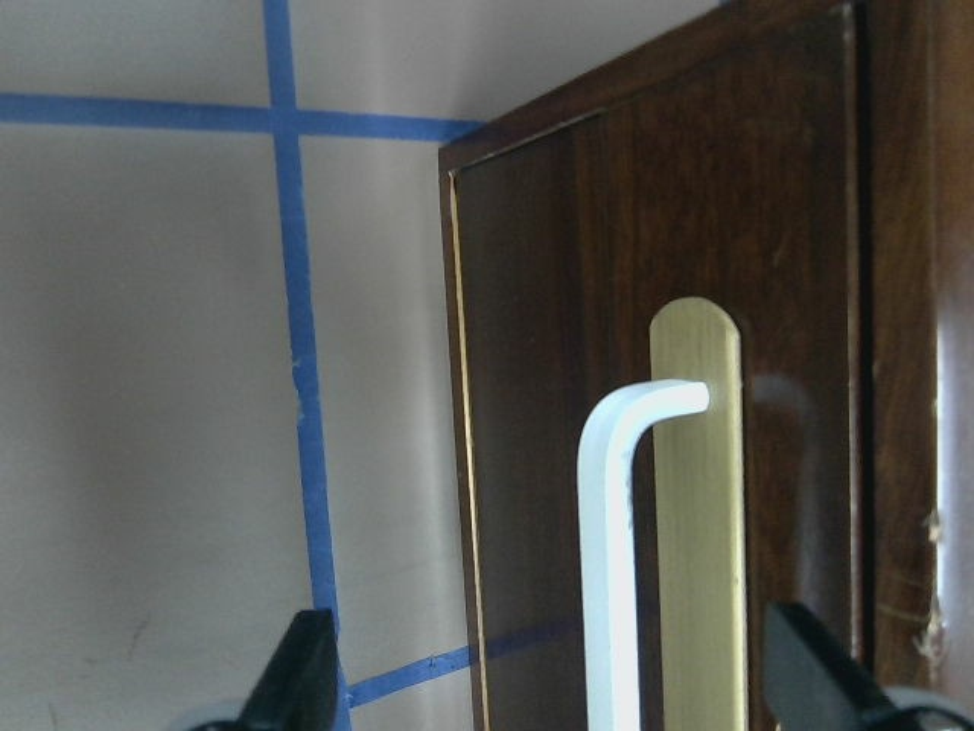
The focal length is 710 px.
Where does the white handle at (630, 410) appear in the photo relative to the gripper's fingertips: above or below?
Above.
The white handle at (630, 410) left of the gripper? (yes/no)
No.
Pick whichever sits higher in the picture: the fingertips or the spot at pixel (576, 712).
The fingertips.
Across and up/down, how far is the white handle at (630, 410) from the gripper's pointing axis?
2.0 centimeters right and 4.7 centimeters up.
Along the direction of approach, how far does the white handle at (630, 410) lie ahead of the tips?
Roughly 0.7 centimeters.
